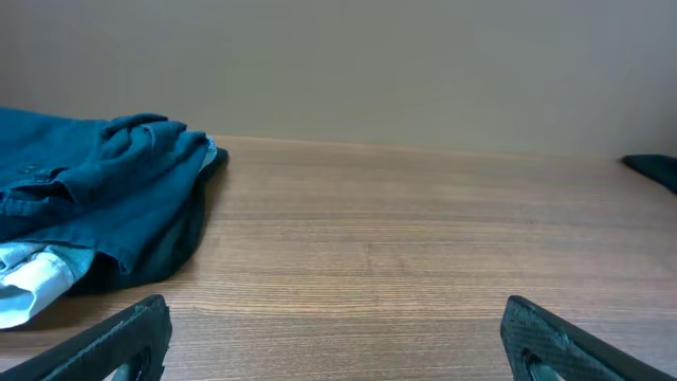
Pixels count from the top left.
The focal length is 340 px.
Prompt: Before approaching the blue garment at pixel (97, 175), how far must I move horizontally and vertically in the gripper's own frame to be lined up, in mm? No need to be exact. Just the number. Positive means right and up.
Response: [-198, -39]

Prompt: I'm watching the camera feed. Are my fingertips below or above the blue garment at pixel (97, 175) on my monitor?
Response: below

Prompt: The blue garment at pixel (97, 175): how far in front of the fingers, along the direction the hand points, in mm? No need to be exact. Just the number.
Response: 186

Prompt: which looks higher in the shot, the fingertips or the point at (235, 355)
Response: the fingertips

